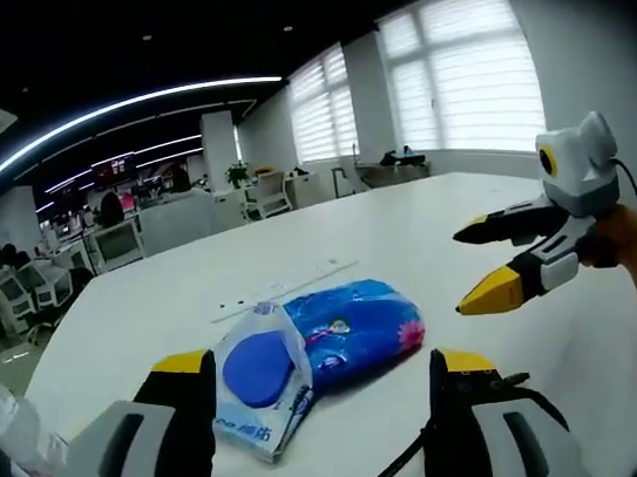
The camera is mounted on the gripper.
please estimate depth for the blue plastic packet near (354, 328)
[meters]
That's 0.227 m.

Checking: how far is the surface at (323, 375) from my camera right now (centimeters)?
Roughly 19.1 cm.

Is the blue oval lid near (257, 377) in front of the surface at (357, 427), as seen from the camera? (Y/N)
N.

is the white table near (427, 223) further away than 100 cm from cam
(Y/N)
N.

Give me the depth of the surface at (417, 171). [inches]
Somewhere near 90.8 in.

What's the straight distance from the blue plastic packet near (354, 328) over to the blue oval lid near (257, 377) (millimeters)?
Approximately 112 mm.

